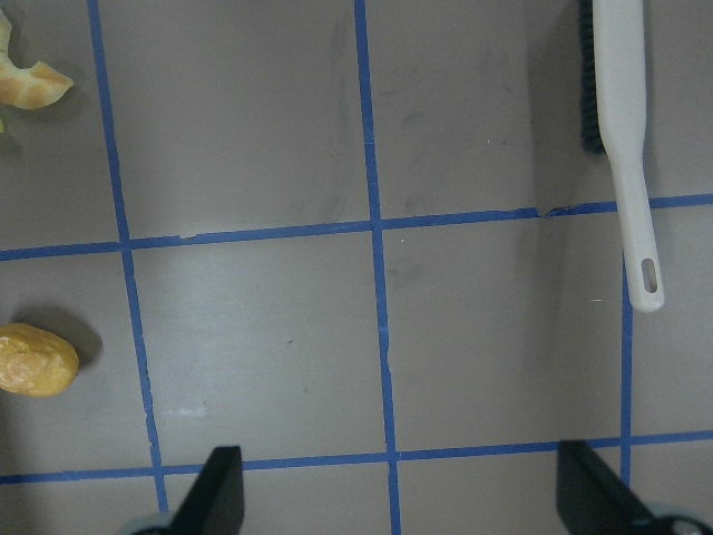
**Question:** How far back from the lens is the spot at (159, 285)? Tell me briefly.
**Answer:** About 507 mm from the camera.

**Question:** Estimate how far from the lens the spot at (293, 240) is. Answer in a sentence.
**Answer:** Its depth is about 498 mm.

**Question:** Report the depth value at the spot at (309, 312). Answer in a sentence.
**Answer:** The depth is 510 mm.

